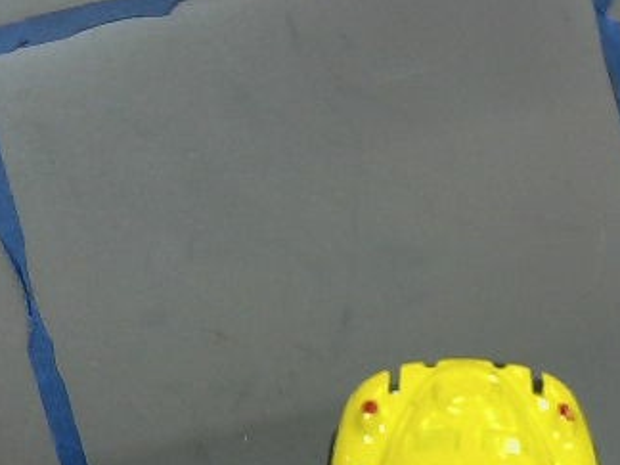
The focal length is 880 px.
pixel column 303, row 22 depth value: 343 mm.
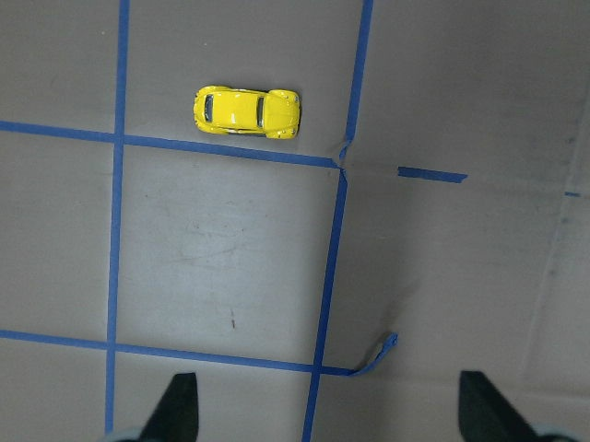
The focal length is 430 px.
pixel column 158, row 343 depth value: 498 mm.
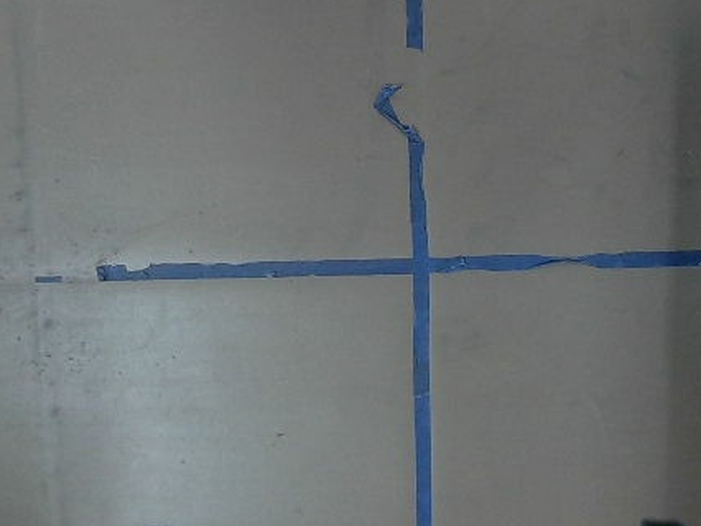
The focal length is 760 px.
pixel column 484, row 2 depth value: 466 mm.
